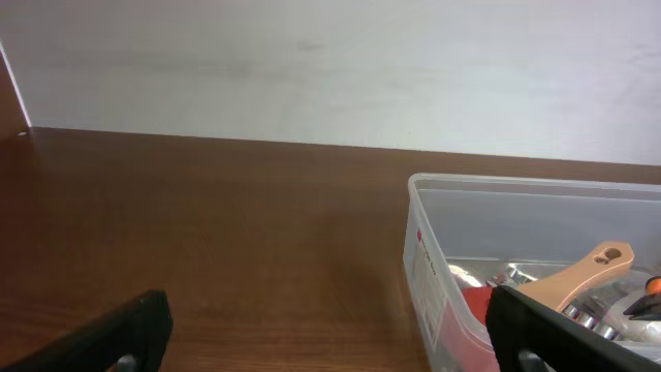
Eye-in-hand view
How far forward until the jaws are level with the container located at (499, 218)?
About 0.224 m, forward only.
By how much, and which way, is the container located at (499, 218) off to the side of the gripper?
0.175 m to the right, approximately.
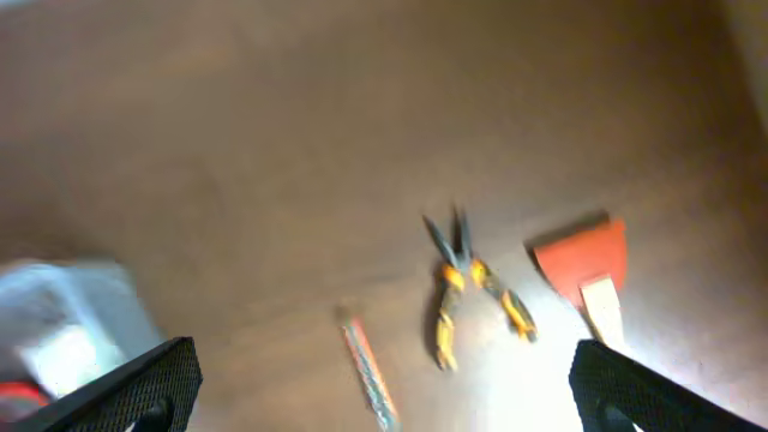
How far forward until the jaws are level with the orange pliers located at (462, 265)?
About 0.271 m, forward only.
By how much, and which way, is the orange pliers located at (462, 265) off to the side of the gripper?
0.082 m to the right, approximately.
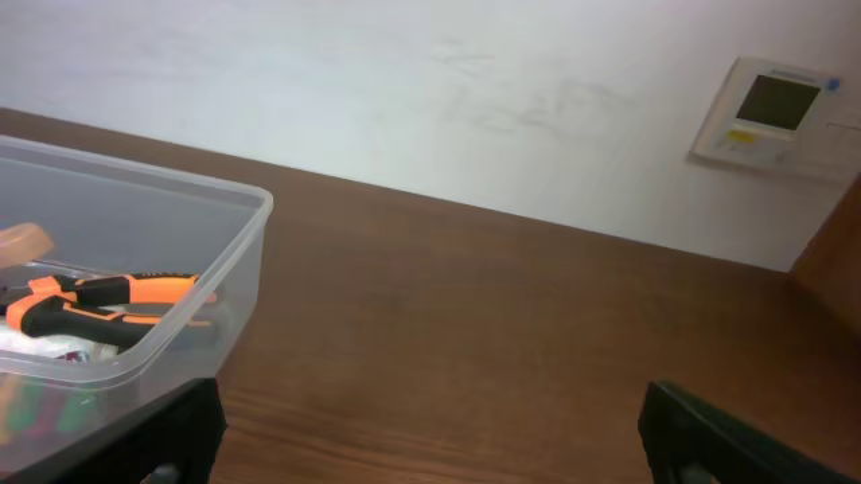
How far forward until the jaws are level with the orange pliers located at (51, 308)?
About 0.131 m, forward only.
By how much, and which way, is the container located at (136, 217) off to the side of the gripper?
0.222 m to the left, approximately.
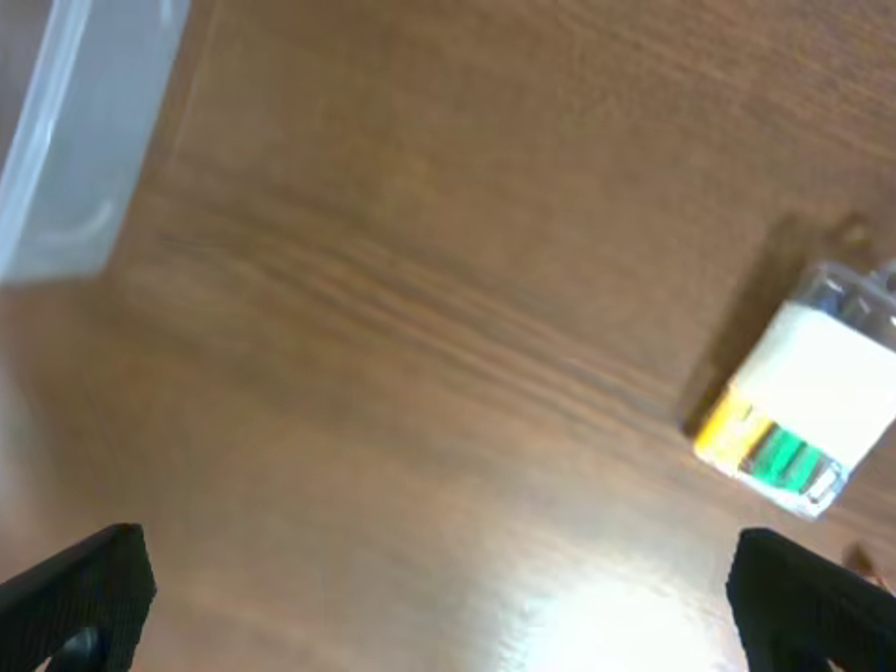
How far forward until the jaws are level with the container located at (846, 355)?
About 0.172 m, forward only.
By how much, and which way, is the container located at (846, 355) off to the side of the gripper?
0.185 m to the right, approximately.
